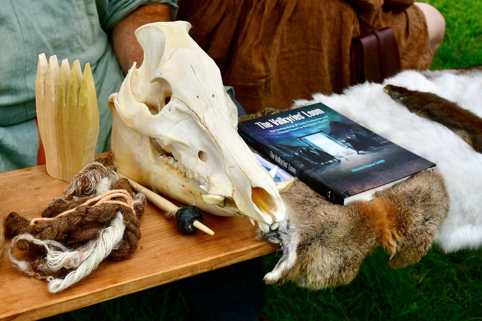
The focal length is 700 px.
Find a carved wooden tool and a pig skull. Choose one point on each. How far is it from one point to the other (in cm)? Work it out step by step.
Carved wooden tool: pixel (66, 115), depth ≈ 87.6 cm
Pig skull: pixel (187, 131), depth ≈ 80.7 cm
Offset across the image ≈ 15.9 cm
Depth offset = 87.6 − 80.7 = 6.9 cm
Total distance = √(offset across the image² + depth offset²) = √(15.9² + 6.9²) = 17.3 cm
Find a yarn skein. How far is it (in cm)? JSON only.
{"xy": [79, 228], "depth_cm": 77.1}
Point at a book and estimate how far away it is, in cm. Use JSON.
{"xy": [331, 151], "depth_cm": 96.8}
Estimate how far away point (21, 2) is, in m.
1.001
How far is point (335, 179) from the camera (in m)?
0.904
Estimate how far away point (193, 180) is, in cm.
82.5
